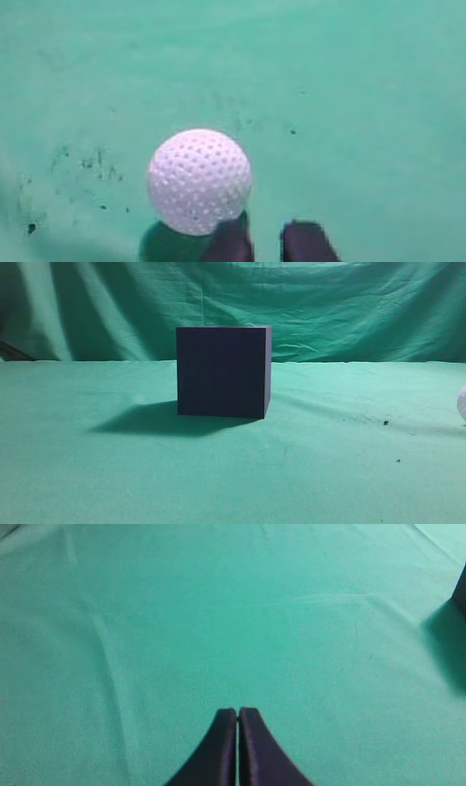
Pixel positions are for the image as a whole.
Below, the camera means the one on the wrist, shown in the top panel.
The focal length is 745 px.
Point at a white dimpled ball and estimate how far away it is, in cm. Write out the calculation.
Pixel: (200, 182)
Edges: (200, 128), (200, 235)
Size in the image = 235 − 128 = 107 px
Real size ≈ 3.9 cm
Distance = focal length × real size ÷ size in the image = 745 × 3.9 ÷ 107 = 27.2 cm
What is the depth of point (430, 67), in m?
0.325
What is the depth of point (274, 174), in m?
0.302
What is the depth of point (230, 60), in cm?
36.5
